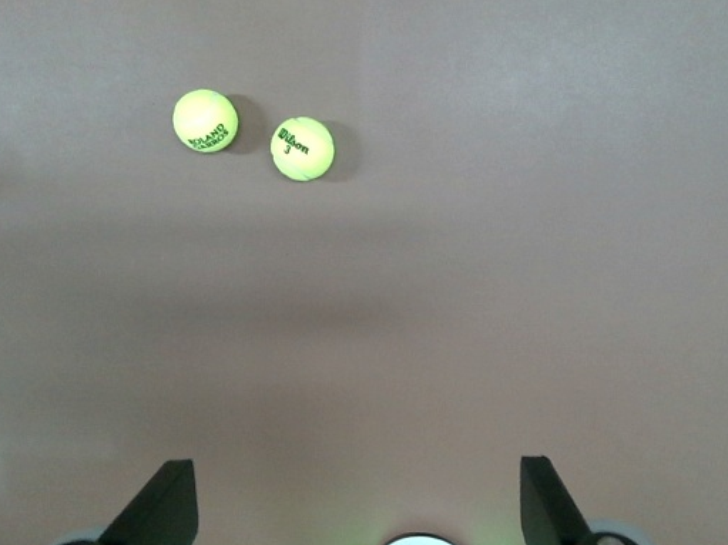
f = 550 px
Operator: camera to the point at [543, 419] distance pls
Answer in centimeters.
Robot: 68.9 cm
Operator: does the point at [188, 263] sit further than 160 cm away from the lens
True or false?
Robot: false
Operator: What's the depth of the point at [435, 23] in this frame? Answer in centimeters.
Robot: 59.5 cm
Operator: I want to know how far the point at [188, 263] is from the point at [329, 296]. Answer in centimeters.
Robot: 18.3 cm
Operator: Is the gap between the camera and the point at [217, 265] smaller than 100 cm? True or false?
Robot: true
